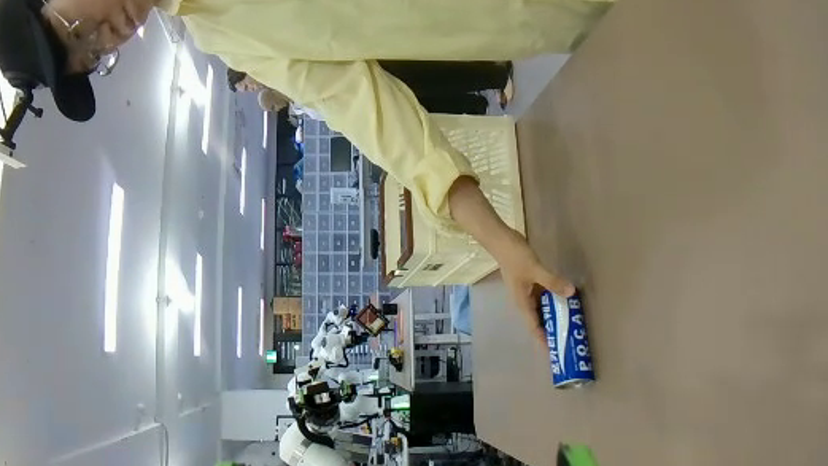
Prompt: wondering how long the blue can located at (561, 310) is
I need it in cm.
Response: 11.1 cm.

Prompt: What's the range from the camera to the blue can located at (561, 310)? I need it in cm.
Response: 68.8 cm.

